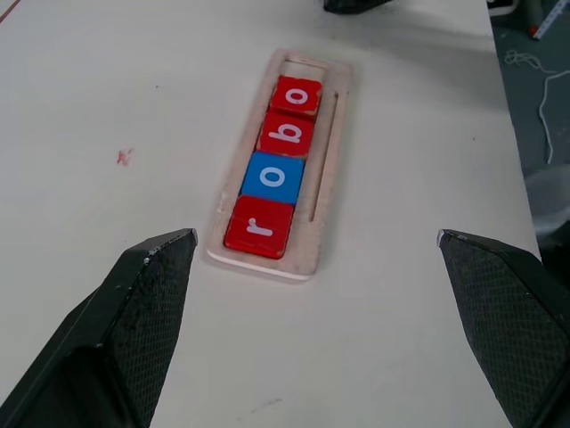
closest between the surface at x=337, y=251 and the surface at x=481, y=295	surface at x=481, y=295
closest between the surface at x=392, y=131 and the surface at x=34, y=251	surface at x=34, y=251
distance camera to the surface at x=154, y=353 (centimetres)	7.3
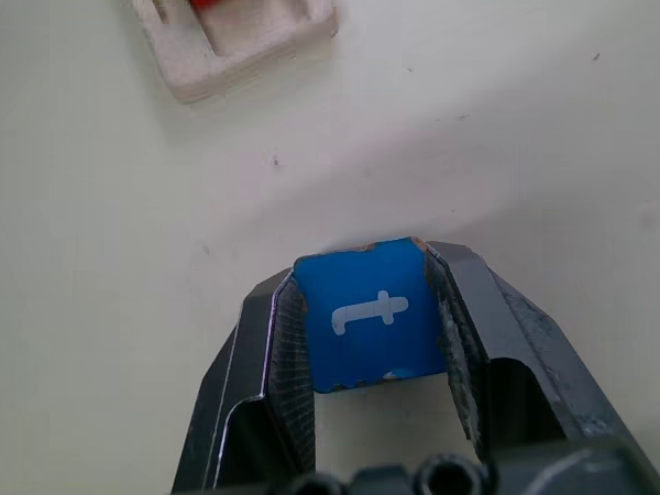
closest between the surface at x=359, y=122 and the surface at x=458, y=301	surface at x=458, y=301
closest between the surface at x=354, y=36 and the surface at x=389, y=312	surface at x=389, y=312
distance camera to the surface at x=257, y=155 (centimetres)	12.2
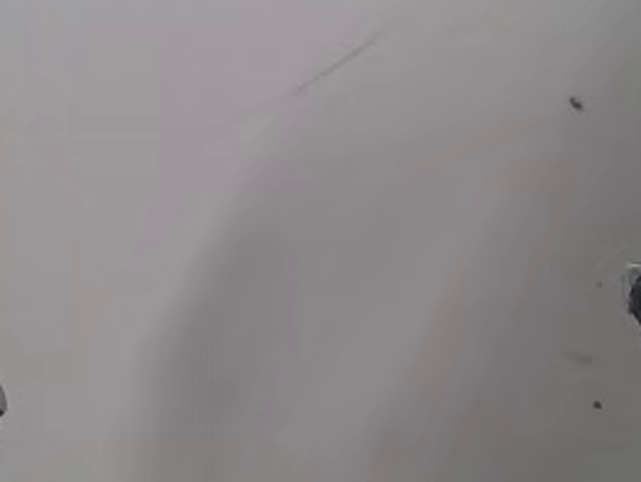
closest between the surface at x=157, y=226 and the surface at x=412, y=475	surface at x=412, y=475
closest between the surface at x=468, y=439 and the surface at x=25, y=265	surface at x=468, y=439
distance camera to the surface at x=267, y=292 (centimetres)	14.3
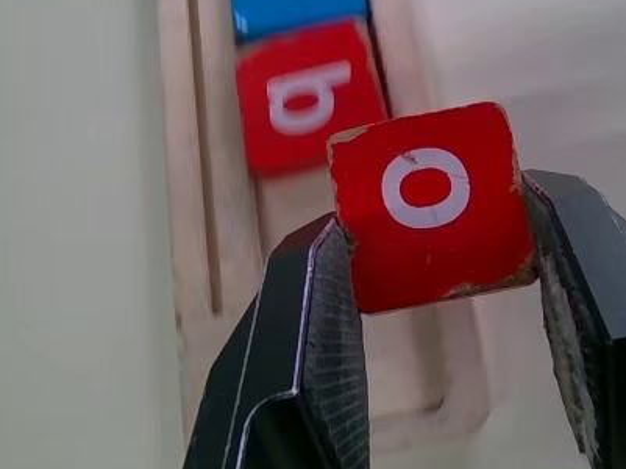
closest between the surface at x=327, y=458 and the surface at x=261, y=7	surface at x=327, y=458
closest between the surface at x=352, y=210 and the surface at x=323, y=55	surface at x=352, y=210
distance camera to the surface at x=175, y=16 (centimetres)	13.8
